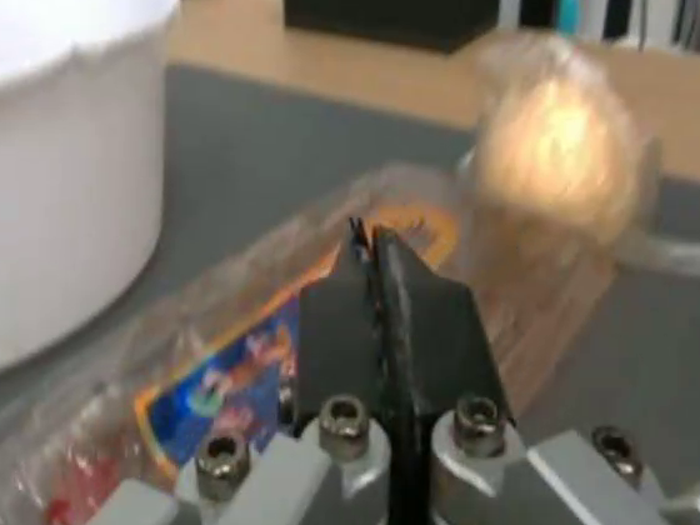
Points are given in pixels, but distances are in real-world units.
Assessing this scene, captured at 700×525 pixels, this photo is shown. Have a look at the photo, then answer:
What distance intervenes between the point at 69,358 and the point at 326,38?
43.8 cm

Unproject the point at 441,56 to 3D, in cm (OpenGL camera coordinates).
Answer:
(8.5, 14.4, -57.1)

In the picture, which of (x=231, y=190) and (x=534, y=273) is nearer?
(x=534, y=273)

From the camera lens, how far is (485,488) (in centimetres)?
8.8

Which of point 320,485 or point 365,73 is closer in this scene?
point 320,485

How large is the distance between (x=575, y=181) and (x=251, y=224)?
0.535 ft

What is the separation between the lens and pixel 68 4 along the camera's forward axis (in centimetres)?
35.8

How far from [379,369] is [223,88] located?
0.42 meters

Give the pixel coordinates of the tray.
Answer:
[219,366]

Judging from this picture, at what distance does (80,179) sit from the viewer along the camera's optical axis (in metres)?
0.24

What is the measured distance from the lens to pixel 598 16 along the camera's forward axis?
49.78 inches

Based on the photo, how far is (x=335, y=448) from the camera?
94 mm

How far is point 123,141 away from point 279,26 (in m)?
0.45

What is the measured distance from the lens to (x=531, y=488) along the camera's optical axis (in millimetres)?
79

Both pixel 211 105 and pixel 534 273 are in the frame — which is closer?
pixel 534 273

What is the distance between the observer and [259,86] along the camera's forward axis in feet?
1.66

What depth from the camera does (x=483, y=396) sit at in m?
0.10

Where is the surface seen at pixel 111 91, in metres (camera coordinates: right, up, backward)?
(-0.095, 0.051, -0.238)
